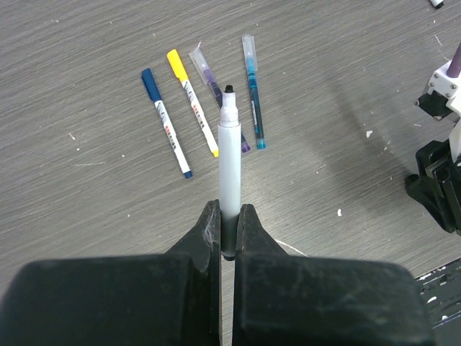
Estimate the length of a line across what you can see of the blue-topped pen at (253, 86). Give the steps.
Actual size ≈ 14.1 cm
Endpoints: (247, 34), (261, 148)
Apparent size = √((261 − 247)² + (148 − 34)²) = 115 px
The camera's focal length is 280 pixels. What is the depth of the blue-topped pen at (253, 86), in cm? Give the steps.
Depth = focal length × actual size ÷ apparent size = 280 × 14.1 ÷ 115 = 34.3 cm
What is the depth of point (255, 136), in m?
0.349
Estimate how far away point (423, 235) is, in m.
0.353
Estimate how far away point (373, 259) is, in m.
0.350
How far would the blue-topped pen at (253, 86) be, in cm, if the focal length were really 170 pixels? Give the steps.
Depth = focal length × actual size ÷ apparent size = 170 × 14.1 ÷ 115 = 20.8 cm
